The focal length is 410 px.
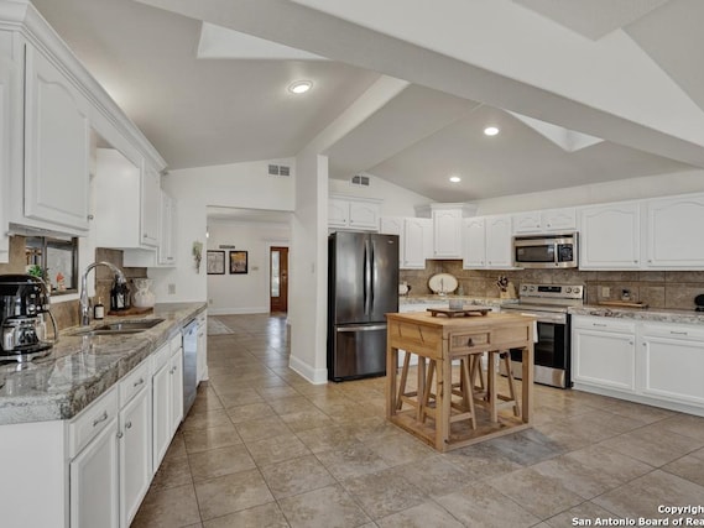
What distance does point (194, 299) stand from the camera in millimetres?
4893

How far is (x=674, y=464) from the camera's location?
281 cm

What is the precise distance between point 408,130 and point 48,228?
2.98 m

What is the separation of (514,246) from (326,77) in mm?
3416

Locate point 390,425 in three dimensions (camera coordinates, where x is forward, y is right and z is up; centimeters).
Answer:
(343, 32, -134)

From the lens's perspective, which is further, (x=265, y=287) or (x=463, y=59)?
(x=265, y=287)

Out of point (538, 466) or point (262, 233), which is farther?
point (262, 233)

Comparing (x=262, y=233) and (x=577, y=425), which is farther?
(x=262, y=233)

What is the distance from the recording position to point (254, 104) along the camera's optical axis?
3.32 metres

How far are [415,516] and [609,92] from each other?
8.85 ft

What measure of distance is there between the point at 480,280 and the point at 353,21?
16.4ft

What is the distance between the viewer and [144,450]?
2125mm

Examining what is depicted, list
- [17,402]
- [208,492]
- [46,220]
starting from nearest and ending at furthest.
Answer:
1. [17,402]
2. [46,220]
3. [208,492]

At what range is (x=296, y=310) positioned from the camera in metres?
5.23

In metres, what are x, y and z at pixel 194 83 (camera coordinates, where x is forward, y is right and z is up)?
(2.76, -1.06, 1.21)

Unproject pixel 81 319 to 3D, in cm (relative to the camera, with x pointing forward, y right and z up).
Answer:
(283, -188, -39)

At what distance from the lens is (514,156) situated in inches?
187

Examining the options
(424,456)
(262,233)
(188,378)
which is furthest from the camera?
(262,233)

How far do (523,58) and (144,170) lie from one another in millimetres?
2768

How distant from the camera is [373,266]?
16.0ft

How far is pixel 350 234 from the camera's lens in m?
4.73

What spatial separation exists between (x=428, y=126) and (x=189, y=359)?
291 centimetres

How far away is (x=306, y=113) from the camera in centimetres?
378
